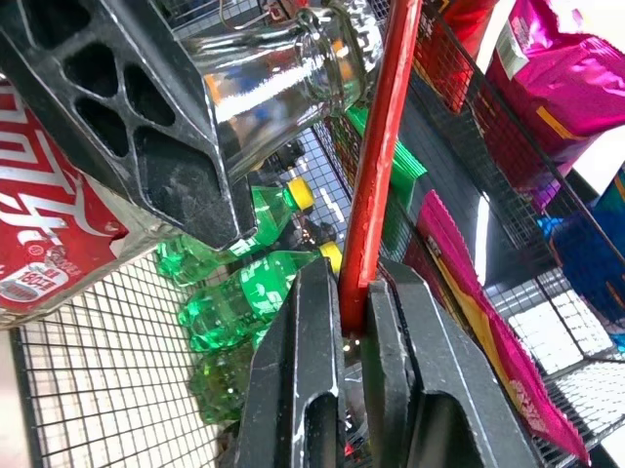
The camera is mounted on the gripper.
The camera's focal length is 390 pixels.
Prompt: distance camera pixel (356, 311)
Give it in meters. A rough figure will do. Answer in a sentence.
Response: From where the picture was taken, pixel (356, 311) is about 0.08 m away.

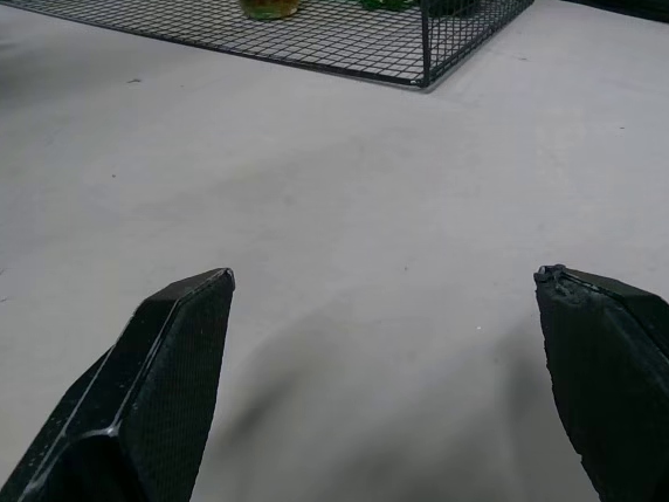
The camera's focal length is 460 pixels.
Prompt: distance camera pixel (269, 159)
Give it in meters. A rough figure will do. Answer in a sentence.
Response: From where the picture was taken, pixel (269, 159) is about 0.21 m away.

